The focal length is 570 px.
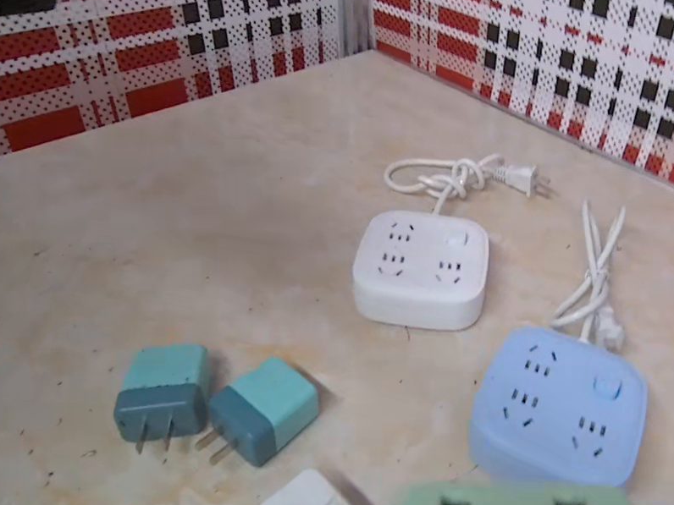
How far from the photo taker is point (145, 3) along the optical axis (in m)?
0.692

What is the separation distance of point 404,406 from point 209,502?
0.379ft

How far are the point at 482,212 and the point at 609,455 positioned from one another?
0.884ft

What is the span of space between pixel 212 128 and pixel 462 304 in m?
0.366

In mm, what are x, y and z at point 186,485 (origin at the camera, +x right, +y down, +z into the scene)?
(-74, 117, 343)

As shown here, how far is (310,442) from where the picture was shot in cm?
35.4

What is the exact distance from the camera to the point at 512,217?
1.675ft

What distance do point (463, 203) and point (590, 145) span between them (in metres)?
0.244

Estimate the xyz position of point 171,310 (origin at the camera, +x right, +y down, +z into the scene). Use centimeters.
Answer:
(-10.6, 3.8, 44.6)

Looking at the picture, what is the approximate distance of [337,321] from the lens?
1.400 ft

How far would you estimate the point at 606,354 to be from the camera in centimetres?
34.2

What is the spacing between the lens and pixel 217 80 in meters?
0.785

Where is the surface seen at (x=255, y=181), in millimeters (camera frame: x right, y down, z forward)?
(-67, -63, 573)

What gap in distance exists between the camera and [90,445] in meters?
0.370

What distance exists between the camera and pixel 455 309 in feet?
1.295

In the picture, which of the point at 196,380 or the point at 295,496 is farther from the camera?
the point at 196,380

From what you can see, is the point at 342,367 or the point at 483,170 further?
the point at 483,170

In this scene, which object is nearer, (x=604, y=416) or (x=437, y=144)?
(x=604, y=416)

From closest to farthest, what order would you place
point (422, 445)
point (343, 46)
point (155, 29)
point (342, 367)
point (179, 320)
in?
point (422, 445) → point (342, 367) → point (179, 320) → point (155, 29) → point (343, 46)

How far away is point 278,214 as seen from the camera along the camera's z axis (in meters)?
0.531

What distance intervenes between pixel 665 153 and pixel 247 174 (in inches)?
18.05

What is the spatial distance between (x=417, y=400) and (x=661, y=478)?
15.8cm

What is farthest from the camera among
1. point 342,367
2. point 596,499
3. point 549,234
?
point 549,234
